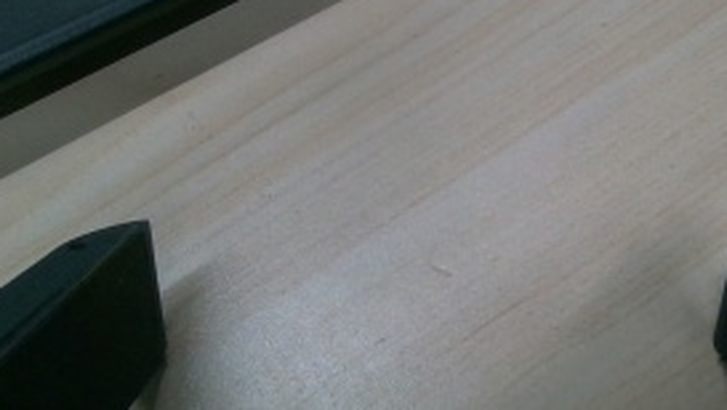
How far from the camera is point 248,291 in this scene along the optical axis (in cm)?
11.2

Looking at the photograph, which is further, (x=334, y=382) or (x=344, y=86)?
(x=344, y=86)

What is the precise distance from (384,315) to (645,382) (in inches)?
1.89

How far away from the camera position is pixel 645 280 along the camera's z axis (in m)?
0.110

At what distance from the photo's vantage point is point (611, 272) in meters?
0.111

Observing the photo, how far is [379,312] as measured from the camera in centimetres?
10.9

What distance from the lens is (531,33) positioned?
14.0 centimetres

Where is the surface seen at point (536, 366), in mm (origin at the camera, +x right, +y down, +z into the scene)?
(31, 29, 103)

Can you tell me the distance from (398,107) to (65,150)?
0.241 feet

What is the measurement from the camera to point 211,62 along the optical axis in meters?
0.138

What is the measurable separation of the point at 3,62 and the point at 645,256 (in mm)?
134

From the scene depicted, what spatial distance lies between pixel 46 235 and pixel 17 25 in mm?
57

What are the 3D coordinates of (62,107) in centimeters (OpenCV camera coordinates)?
(-6.8, -2.2, 13.3)

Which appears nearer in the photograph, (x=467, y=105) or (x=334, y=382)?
(x=334, y=382)

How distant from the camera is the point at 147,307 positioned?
0.287 ft

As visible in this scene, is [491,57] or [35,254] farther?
[491,57]

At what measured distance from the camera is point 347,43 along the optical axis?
0.459 ft

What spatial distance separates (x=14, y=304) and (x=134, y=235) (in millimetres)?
20

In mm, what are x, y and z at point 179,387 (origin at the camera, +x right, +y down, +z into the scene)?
(-33, 33, 104)

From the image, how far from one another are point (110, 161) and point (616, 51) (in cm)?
11.9

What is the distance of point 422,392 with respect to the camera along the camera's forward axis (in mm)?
102
